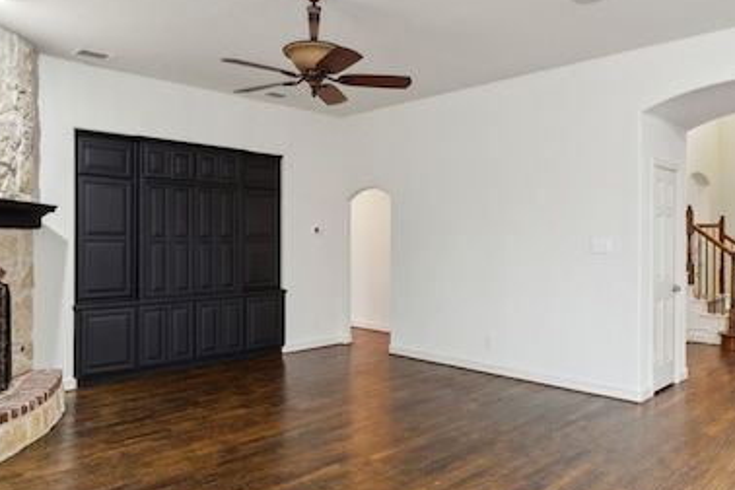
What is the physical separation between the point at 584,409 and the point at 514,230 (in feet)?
5.97

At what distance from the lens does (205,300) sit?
6.44m

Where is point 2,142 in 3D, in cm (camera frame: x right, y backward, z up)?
(-278, -470, 78)

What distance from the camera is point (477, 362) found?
618 cm

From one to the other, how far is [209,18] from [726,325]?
698 centimetres

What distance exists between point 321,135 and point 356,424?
163 inches

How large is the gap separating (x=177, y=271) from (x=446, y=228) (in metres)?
2.81

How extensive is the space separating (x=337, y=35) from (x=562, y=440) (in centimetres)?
335

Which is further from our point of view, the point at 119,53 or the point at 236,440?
the point at 119,53

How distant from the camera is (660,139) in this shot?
5.26 metres

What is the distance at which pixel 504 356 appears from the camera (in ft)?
19.5

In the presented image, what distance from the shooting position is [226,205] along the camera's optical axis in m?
6.67

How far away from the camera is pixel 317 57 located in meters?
3.79

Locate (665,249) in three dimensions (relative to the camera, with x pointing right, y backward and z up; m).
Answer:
(2.67, -5.43, -0.04)

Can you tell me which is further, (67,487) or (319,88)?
(319,88)

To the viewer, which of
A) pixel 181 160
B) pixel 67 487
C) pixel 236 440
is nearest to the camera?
pixel 67 487

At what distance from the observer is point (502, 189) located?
5.97m

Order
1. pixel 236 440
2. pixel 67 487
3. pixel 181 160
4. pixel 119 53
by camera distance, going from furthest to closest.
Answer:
pixel 181 160 > pixel 119 53 > pixel 236 440 > pixel 67 487

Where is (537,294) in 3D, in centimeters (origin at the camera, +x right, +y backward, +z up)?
(159, -569, -46)

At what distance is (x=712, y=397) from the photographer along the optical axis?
16.7 feet

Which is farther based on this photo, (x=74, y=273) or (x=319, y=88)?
(x=74, y=273)

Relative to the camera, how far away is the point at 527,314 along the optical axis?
5765 mm

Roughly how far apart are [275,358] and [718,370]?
4.64m
